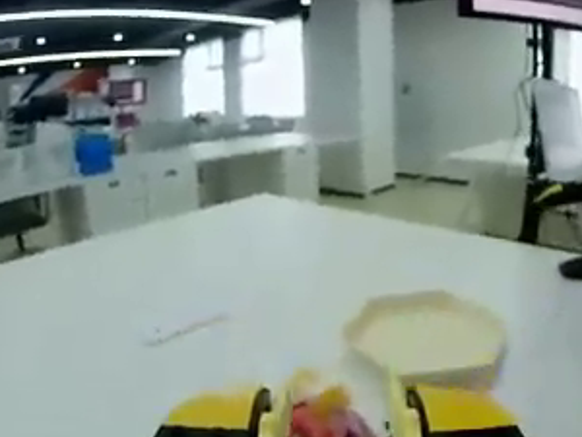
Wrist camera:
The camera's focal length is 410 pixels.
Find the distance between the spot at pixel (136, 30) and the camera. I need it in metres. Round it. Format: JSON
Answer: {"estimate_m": 5.9}
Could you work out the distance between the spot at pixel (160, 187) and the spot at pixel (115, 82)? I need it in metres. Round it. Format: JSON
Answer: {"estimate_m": 3.2}
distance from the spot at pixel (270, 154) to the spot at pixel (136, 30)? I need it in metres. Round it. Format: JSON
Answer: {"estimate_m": 4.3}
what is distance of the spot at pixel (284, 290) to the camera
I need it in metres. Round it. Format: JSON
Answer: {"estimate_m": 0.7}
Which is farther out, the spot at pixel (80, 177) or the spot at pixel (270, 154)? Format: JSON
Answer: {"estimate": "spot at pixel (270, 154)"}
